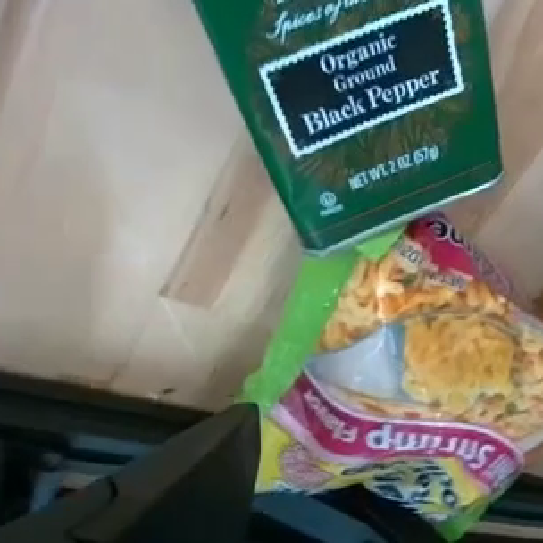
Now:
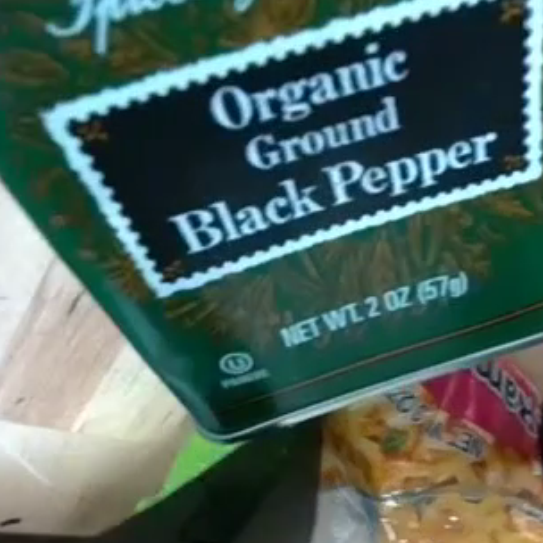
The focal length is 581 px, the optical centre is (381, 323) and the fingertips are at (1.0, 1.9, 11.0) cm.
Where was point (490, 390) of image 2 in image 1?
[463, 251]
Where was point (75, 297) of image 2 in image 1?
[225, 207]
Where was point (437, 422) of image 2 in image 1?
[433, 271]
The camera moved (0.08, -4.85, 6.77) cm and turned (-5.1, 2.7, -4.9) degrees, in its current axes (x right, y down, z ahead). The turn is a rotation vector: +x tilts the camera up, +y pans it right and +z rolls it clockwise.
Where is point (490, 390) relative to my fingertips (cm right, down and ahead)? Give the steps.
Match in image 1: (463, 251)
Lens distortion: small
Without the rotation = (463, 251) rotated by (5.1, -2.7, 4.9) degrees = (444, 205)
Disparity in y = 205 - 390 = -185 px
Pixels from centre = 205 - 323 = -118 px
Depth = (focal length * move down - pixels from centre * move ahead) / disparity = (581 * (-4.85) - (-118) * 6.77) / (-185) = (-2817.85 - (-798.86)) / (-185) = -2018.99 / (-185) = 10.9 cm
Right of the camera = (x - centre x) * depth / focal length = (490 - 381) * 10.9 / 581 = 2.0 cm
Down from the camera = (y - centre y) * depth / focal length = (390 - 323) * 10.9 / 581 = 1.3 cm
Offset = (right, down, depth) - fingertips = (2.0, 1.3, 10.9) - (1.0, 1.9, 11.0) = (1.0, -0.6, -0.1) cm
Would closing now pinch that exact spot? yes
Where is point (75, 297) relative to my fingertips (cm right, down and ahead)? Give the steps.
Match in image 1: (225, 207)
Lens distortion: small
Without the rotation = (225, 207) rotated by (5.1, -2.7, 4.9) degrees = (204, 135)
Disparity in y = 135 - 297 = -162 px
Pixels from centre = 135 - 323 = -188 px
Depth = (focal length * move down - pixels from centre * move ahead) / disparity = (581 * (-4.85) - (-188) * 6.77) / (-162) = (-2817.85 - (-1272.76)) / (-162) = -1545.09 / (-162) = 9.5 cm
Right of the camera = (x - centre x) * depth / focal length = (75 - 381) * 9.5 / 581 = -5.0 cm
Down from the camera = (y - centre y) * depth / focal length = (297 - 323) * 9.5 / 581 = -0.4 cm
Offset = (right, down, depth) - fingertips = (-5.0, -0.4, 9.5) - (1.0, 1.9, 11.0) = (-6.0, -2.3, -1.5) cm
Would closing now pinch that exact spot? no
